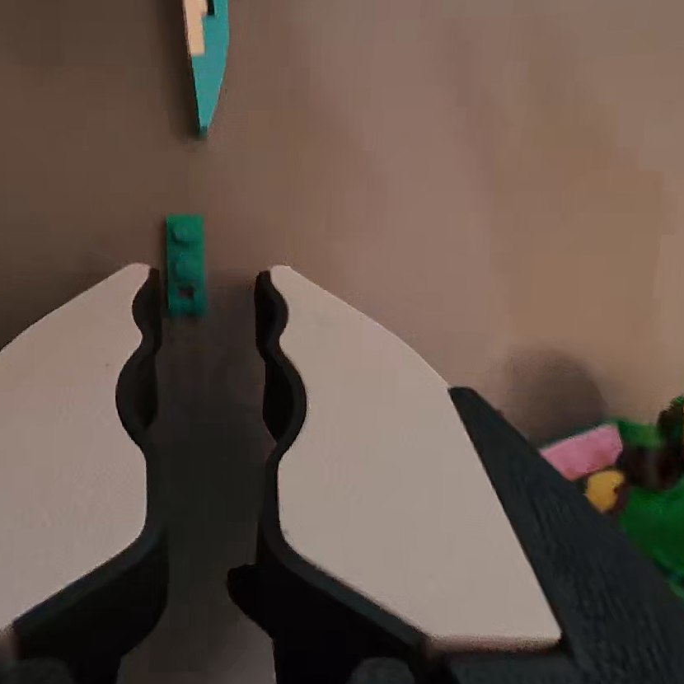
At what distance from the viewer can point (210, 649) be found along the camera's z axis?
0.473 ft

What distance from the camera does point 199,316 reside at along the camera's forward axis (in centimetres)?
14.4

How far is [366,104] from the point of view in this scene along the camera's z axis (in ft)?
0.514

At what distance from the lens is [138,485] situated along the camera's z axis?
77 mm

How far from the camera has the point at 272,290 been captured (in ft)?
0.389

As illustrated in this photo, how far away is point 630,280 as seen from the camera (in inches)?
6.82

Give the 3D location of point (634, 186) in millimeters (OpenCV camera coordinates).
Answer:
(66, -38, 174)

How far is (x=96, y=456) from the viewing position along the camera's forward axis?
79 mm

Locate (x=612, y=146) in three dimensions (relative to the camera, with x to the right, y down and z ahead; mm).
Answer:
(62, -48, 173)

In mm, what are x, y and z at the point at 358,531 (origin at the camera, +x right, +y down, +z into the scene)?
(1, 21, 77)

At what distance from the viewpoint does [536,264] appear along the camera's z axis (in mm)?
167

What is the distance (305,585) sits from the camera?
0.071 meters
